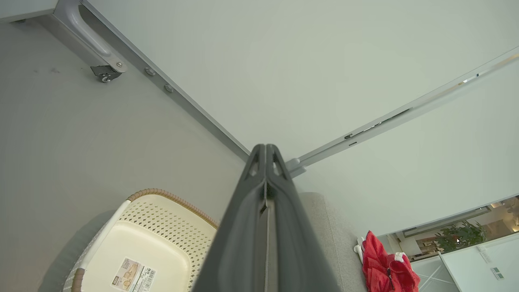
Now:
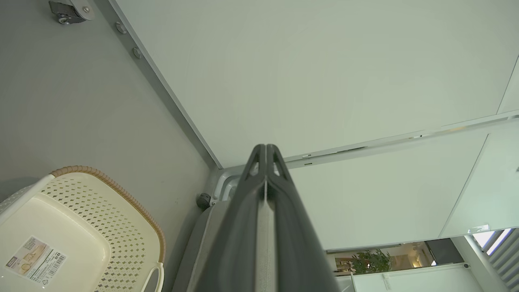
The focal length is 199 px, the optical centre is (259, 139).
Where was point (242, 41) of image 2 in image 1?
[253, 45]
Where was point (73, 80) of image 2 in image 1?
[126, 125]
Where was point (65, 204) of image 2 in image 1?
[145, 226]
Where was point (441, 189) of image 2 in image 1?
[517, 131]
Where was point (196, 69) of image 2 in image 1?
[220, 84]
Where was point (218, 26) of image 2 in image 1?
[227, 39]
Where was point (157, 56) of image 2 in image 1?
[185, 85]
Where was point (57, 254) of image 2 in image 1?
[148, 270]
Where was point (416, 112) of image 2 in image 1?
[458, 54]
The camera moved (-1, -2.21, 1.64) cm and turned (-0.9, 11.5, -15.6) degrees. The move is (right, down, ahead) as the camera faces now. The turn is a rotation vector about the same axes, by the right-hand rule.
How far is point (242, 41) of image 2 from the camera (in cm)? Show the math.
Match in image 1: (253, 45)
Lens distortion: small
Corrected for the turn = (253, 45) rotated by (0.9, -11.5, 15.6) degrees = (239, 36)
Shift in y = 36 - 41 = -5 px, too small to triangulate
Estimated depth: about 58.1 cm
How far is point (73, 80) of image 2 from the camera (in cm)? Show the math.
Match in image 1: (126, 125)
Lens distortion: too large to triangulate
Estimated depth: about 45.9 cm
